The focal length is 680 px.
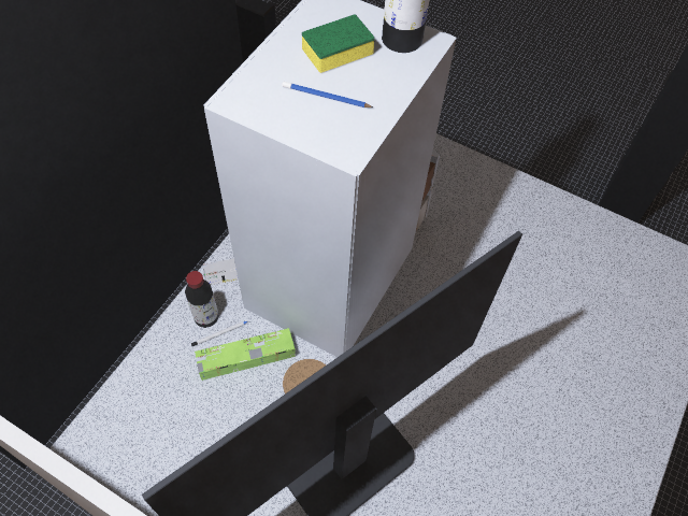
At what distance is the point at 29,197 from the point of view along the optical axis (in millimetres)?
1372

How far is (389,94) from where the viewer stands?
931 mm

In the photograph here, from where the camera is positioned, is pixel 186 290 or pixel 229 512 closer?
pixel 229 512

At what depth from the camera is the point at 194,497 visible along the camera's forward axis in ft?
2.724

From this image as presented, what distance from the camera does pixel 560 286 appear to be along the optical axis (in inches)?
56.62

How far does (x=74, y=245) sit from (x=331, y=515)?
86.6 cm

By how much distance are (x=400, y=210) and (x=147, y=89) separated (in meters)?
0.724

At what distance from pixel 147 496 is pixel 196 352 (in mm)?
569

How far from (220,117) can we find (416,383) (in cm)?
55.6

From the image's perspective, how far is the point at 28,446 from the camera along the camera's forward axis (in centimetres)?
77.5

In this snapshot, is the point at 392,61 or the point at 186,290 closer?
the point at 392,61

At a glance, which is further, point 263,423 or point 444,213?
point 444,213

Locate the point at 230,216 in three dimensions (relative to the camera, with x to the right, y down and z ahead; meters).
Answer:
(-0.185, -0.067, 1.109)

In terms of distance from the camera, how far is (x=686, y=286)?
1448 millimetres

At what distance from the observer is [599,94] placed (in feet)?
8.718

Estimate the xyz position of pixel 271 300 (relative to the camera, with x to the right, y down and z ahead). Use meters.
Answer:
(-0.137, 0.080, 1.286)

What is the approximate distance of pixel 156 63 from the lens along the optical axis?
153.7 centimetres
